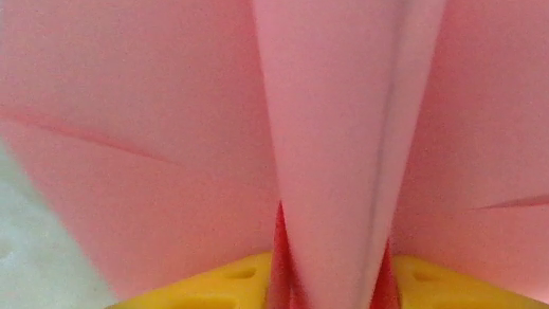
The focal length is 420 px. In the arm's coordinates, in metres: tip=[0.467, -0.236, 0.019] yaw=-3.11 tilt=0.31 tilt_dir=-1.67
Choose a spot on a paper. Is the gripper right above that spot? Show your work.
Paper: at (231, 39)
Going straight down, the gripper lands at: (335, 274)
Gap right in the image: about -0.021 m
Gap up in the image: about 0.052 m
Image right, in the arm's axes = (cos(yaw), sin(yaw)) = (cos(-3.11), sin(-3.11)) = (-1.000, -0.032)
Image up, in the arm's axes = (-sin(yaw), cos(yaw)) = (0.032, -1.000)
Move = gap right * image right + gap up * image up = -0.021 * (-1.000, -0.032) + 0.052 * (0.032, -1.000) = (0.023, -0.051) m
New position = tip + move = (0.467, -0.236) + (0.023, -0.051) = (0.490, -0.287) m
Distance to move = sqrt(0.023^2 + (-0.051)^2) = 0.056 m
Lined up (within 0.02 m)? 0.056 >= 0.02, so no
